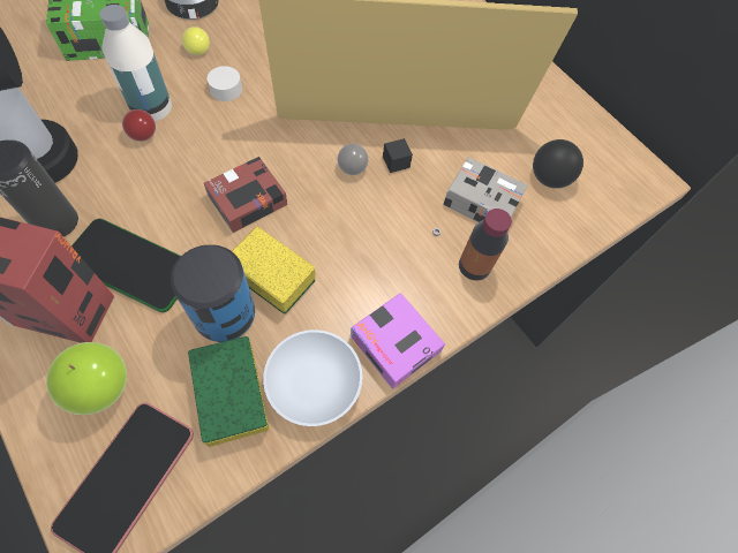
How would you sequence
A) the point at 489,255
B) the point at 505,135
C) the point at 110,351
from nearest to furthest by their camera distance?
the point at 110,351
the point at 489,255
the point at 505,135

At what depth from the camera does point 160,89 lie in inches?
29.65

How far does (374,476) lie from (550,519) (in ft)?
2.55

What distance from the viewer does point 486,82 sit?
717mm

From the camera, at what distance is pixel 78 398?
1.795 feet

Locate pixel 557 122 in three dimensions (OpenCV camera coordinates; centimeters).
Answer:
(28.9, -23.6, 83.3)

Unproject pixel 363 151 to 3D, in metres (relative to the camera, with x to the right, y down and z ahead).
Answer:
(-0.007, -0.170, 0.737)

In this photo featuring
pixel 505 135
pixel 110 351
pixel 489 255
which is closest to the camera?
pixel 110 351

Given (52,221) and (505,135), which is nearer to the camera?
(52,221)

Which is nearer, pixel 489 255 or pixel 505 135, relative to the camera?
pixel 489 255

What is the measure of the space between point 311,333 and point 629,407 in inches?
20.06

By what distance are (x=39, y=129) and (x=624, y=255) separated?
36.62 inches

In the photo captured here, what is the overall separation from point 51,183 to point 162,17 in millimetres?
398

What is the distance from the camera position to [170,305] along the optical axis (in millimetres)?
653

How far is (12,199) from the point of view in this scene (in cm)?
60.8

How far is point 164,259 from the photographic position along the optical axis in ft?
2.23

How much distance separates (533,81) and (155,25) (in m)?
0.60

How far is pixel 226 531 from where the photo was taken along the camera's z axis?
1170mm

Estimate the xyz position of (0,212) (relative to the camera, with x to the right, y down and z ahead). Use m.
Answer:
(-0.476, -0.083, 0.703)

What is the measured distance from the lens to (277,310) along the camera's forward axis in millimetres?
667

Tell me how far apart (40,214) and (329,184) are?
0.35 metres

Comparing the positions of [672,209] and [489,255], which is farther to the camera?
[672,209]

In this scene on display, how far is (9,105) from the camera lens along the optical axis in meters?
0.63
